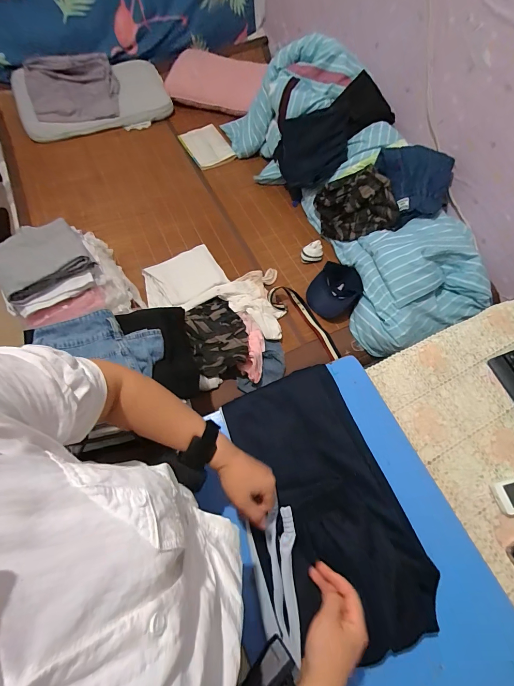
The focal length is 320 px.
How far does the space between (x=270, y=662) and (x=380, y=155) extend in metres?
1.39

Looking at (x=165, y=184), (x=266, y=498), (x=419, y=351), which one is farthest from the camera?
(x=165, y=184)

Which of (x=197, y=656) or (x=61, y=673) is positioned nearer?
(x=61, y=673)

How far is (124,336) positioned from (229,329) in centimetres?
38.1

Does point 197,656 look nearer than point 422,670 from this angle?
Yes

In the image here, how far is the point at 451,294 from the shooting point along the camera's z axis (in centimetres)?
107.7

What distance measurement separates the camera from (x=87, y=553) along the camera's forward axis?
186 millimetres

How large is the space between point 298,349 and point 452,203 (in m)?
0.82

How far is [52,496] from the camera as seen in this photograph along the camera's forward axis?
194 mm

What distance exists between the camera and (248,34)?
187.2 centimetres

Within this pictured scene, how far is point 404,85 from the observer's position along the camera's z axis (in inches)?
48.22

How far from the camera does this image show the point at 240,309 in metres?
1.06

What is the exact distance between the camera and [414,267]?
1017mm

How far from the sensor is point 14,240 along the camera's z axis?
94.1cm

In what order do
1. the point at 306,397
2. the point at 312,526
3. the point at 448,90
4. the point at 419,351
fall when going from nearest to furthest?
the point at 312,526, the point at 306,397, the point at 419,351, the point at 448,90

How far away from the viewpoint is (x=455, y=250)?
103.5cm

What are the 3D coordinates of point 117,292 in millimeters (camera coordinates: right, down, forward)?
(-447, -163, 1013)

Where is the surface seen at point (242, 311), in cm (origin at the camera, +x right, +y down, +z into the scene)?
(-4.9, -10.5, 105.9)

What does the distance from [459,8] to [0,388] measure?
5.073 ft

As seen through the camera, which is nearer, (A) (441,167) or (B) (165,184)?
(A) (441,167)

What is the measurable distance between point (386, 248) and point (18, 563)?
1.15 meters

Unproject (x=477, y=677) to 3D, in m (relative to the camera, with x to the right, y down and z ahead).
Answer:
(0.319, 0.485, 0.458)

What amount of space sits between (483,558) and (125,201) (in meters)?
1.72
